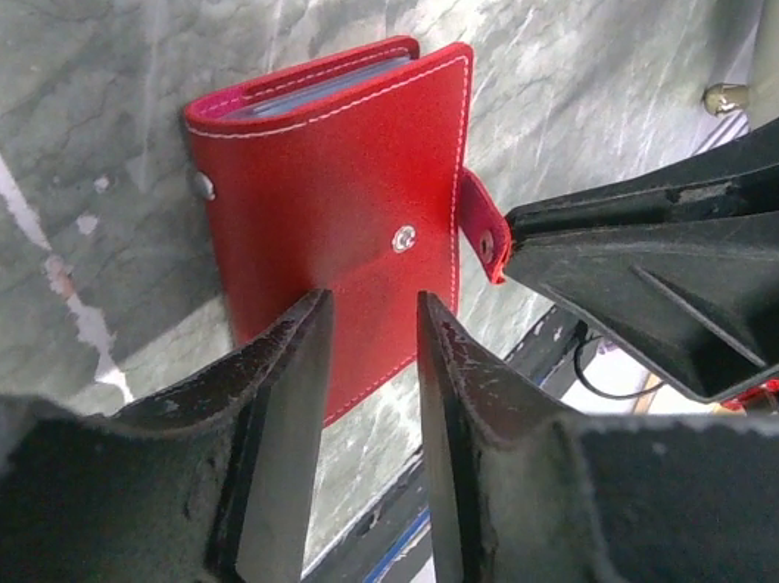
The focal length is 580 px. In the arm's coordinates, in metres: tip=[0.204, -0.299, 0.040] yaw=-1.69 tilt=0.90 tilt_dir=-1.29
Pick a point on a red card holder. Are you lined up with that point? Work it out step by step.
Red card holder: pixel (343, 193)
Where the gripper would land if lowered vertically: (357, 281)
Gap right in the image ~ -0.004 m
Gap up in the image ~ 0.030 m
Image right, in the arm's axes = (cos(yaw), sin(yaw)) = (cos(-1.69), sin(-1.69)) = (-0.119, -0.993)
Image up, in the arm's axes = (-sin(yaw), cos(yaw)) = (0.993, -0.119)
Move = gap right * image right + gap up * image up = -0.004 * (-0.119, -0.993) + 0.030 * (0.993, -0.119) = (0.030, 0.000) m
Target = tip + move = (0.204, -0.299) + (0.030, 0.000) = (0.234, -0.299) m
Length of the move = sqrt(0.030**2 + 0.000**2) = 0.030 m
Lined up (within 0.02 m)? 0.030 >= 0.02, so no
